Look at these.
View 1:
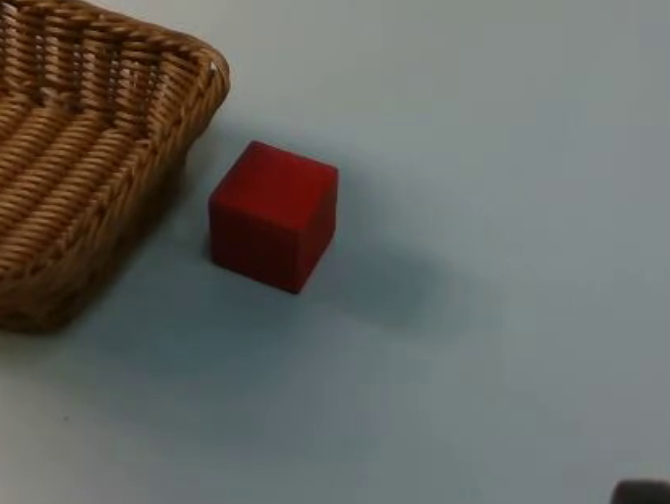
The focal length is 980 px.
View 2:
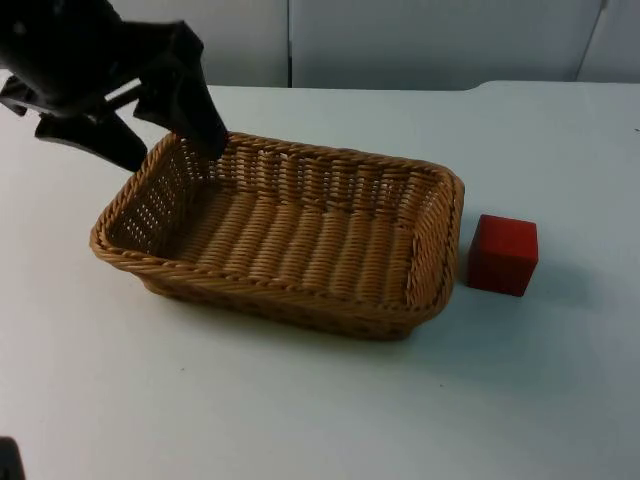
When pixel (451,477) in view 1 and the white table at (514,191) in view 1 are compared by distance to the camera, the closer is pixel (451,477) in view 1.
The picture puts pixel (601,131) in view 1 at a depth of 60 cm.
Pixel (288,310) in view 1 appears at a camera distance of 50 cm.
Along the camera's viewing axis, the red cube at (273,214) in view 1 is 48 cm out.
